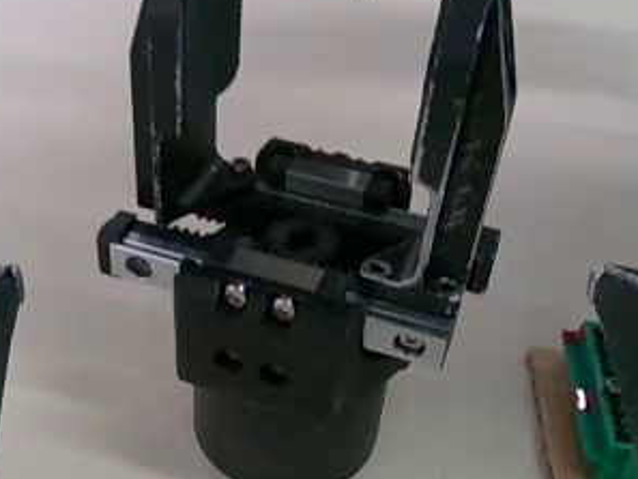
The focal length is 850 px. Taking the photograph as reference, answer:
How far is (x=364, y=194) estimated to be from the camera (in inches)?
7.56

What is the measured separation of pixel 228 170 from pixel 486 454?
9.8cm

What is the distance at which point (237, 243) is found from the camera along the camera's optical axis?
0.18 m

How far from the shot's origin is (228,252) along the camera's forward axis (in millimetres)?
173

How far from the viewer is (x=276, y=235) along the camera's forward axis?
0.611 feet

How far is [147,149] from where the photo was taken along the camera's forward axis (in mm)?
169

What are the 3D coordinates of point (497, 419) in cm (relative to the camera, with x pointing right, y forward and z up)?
(4.7, 22.8, -4.8)

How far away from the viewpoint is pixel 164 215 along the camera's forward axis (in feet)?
0.58

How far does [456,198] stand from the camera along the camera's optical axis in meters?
0.16

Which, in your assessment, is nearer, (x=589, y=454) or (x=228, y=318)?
(x=228, y=318)

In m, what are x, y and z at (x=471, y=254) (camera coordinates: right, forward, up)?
(0.030, 0.171, -0.003)

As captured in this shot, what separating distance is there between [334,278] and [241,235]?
2.9cm

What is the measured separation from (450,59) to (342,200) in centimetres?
5.9

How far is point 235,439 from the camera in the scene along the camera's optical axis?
198 mm

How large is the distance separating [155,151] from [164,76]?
17 mm

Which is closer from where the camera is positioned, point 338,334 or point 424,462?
point 338,334

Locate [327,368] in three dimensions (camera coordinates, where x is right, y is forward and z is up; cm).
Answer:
(0.1, 17.1, -2.6)

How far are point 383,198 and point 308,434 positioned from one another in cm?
5.6

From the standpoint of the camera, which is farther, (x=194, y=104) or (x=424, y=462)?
(x=424, y=462)

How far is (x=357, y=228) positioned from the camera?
0.621 feet

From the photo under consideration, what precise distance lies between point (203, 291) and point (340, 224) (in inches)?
1.54
